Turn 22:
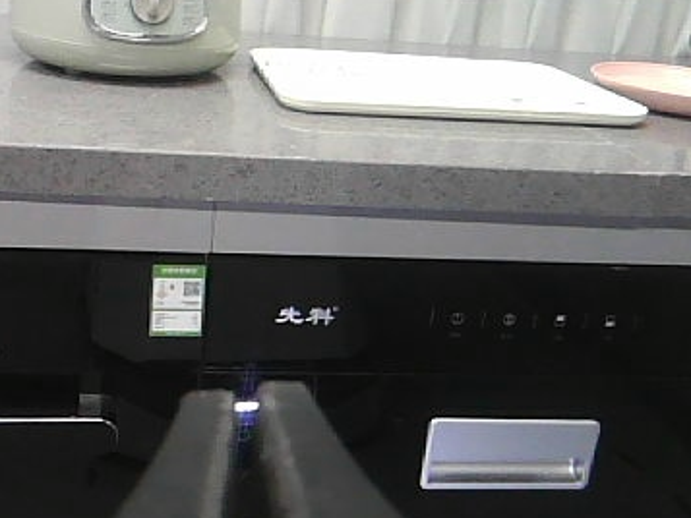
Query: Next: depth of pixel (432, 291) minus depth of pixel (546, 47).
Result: -60.7 cm
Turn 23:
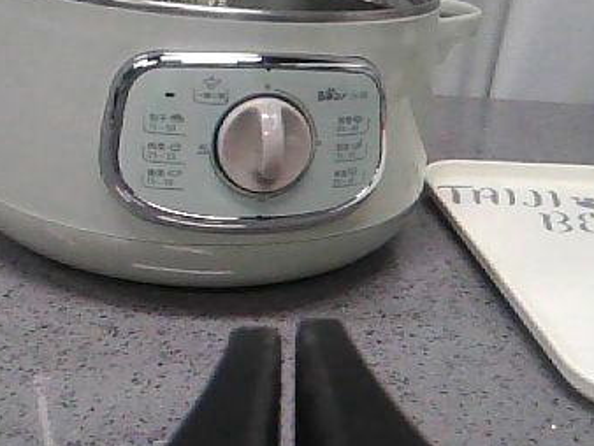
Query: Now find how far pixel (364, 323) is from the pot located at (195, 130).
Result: 12.2 cm
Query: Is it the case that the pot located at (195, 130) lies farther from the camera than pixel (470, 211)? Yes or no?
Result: no
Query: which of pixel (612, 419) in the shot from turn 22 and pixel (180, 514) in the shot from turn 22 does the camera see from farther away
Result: pixel (612, 419) in the shot from turn 22
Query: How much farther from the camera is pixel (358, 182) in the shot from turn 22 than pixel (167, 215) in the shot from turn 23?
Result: 42.5 cm
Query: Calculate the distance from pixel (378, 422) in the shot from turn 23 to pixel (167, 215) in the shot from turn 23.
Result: 27.0 cm
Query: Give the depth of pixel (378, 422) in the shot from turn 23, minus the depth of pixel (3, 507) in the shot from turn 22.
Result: -73.7 cm
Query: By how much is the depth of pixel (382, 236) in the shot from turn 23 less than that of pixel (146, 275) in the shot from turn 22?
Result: 35.9 cm
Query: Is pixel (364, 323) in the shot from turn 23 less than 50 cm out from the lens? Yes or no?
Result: yes
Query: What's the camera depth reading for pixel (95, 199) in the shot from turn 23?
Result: 35.9 cm
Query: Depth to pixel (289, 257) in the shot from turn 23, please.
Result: 38.4 cm
